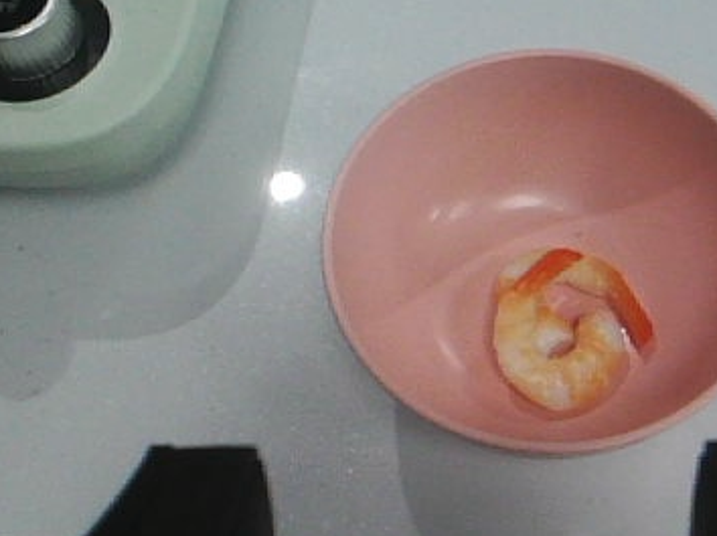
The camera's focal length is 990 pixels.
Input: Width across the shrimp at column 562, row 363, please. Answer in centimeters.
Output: 5 centimeters.
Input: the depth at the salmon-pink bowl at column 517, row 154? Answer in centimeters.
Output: 34 centimeters.
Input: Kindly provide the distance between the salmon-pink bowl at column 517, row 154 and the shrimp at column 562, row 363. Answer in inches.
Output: 3 inches.
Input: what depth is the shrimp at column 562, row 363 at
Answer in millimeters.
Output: 316 millimeters.
